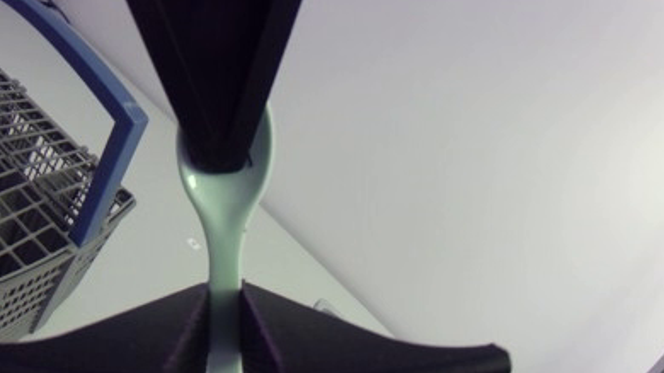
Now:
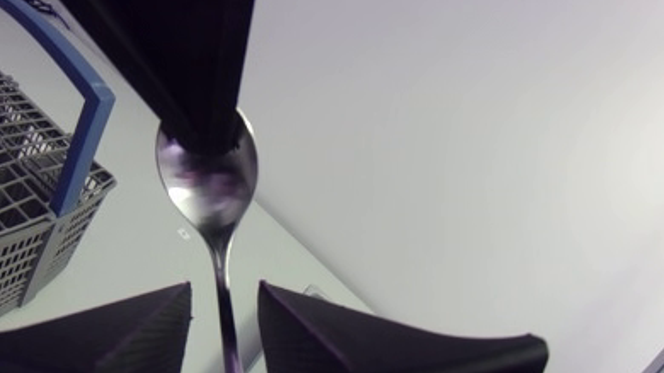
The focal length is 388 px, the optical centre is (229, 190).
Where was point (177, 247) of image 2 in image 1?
[188, 256]
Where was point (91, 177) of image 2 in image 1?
[113, 201]
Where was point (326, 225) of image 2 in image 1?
[332, 232]
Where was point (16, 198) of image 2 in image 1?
[32, 228]
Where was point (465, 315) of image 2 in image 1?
[468, 324]
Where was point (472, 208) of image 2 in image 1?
[479, 218]
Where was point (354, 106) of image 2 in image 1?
[366, 112]
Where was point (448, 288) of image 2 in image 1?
[453, 297]
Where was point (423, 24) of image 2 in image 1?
[437, 32]
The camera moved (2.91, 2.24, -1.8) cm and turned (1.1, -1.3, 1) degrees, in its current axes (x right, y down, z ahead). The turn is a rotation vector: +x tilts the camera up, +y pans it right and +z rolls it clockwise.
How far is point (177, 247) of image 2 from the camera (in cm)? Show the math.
Same point in image 1: (188, 256)
Lens distortion: small
Without the rotation = (188, 256) rotated by (-1.1, 1.3, -1) degrees = (198, 264)
Shift in x = 198 − 177 = 21 px
Pixels from centre = 198 − 229 = -31 px
Depth = (focal length × move right − pixels from centre × move ahead) / shift = (388 × 2.91 − (-31) × (-1.8)) / 21 = (1129.08 − 55.8) / 21 = 1073.28 / 21 = 51.1 cm
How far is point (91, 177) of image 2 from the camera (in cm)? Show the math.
Same point in image 1: (113, 201)
Lens distortion: too large to triangulate
Depth ≈ 30.0 cm
